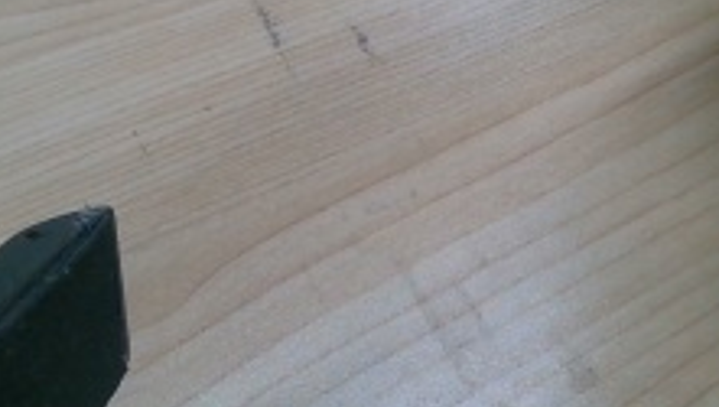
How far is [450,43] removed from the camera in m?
0.186

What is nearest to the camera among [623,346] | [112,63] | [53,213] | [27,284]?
[27,284]

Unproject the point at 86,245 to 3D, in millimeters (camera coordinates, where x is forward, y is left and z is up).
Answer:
(83, 32, -5)

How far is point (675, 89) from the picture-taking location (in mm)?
174

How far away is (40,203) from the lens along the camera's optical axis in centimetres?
16.9

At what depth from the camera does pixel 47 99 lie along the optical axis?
186 millimetres

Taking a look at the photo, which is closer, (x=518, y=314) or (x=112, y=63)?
(x=518, y=314)

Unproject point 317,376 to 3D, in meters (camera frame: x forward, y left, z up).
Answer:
(0.143, 0.009, -0.035)

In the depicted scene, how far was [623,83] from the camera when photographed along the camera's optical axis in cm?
17.6

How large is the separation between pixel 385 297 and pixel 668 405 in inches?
2.32

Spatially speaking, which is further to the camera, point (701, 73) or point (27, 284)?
point (701, 73)

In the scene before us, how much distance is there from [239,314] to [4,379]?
8.4 centimetres

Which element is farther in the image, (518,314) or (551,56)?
(551,56)

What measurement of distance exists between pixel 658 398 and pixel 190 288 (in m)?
0.099

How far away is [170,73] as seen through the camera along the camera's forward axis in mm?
188

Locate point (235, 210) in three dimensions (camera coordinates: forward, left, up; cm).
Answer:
(16.5, 2.9, -0.1)

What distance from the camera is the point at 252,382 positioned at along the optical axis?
0.470 feet

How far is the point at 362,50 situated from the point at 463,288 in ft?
0.237

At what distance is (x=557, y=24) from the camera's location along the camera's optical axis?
188mm

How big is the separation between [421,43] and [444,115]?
2.5 cm

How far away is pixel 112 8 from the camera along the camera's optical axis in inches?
7.97

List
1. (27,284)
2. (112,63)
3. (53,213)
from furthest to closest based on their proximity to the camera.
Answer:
(112,63) > (53,213) > (27,284)

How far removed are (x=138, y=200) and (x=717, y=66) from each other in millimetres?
147
